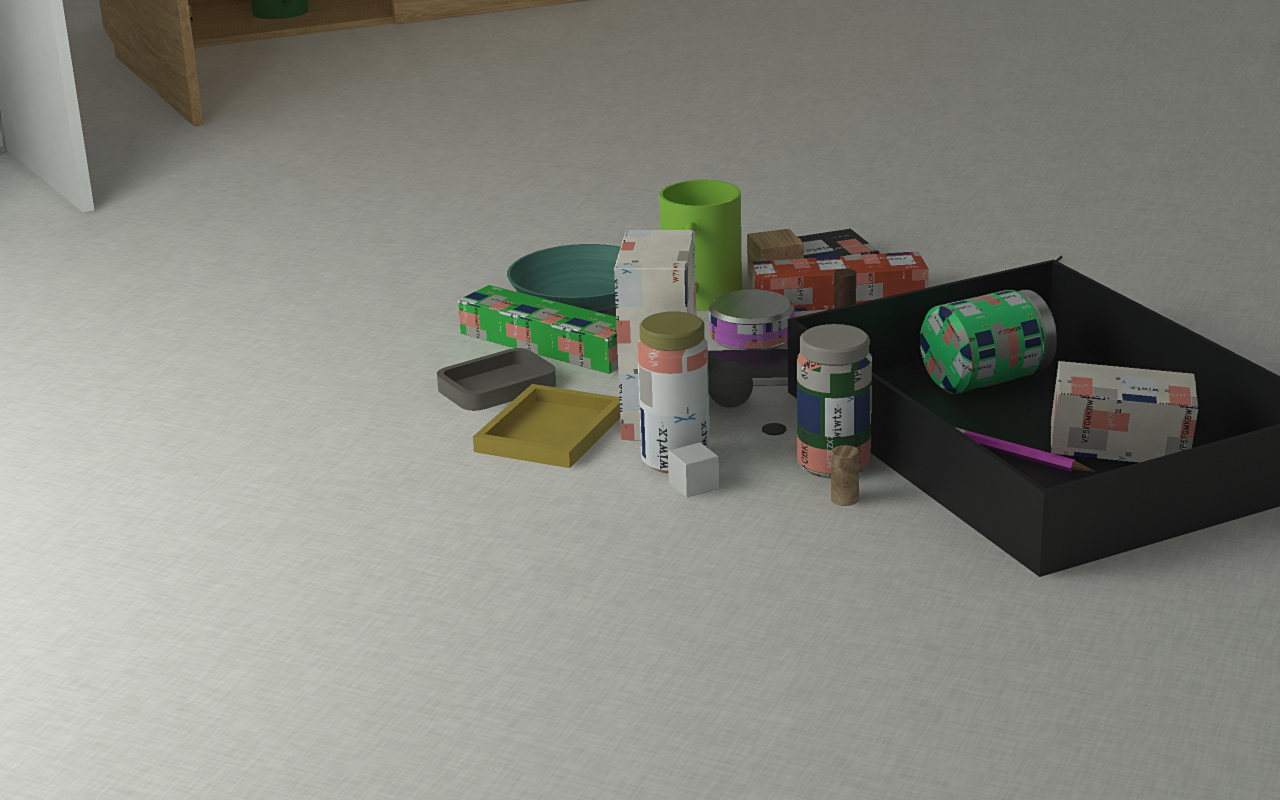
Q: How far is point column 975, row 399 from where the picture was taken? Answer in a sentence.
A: That's 6.3 ft.
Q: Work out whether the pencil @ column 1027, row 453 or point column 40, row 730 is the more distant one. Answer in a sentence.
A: The pencil @ column 1027, row 453 is further.
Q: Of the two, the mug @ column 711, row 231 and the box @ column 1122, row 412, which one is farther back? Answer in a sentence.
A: I think the mug.
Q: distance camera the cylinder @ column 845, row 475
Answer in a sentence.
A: I'd estimate 5.6 ft.
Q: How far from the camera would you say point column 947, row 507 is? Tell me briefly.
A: 5.7 ft from the camera.
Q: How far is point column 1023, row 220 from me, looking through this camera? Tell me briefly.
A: Depth: 7.7 ft.
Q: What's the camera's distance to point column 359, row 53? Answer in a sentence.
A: That's 10.2 ft.
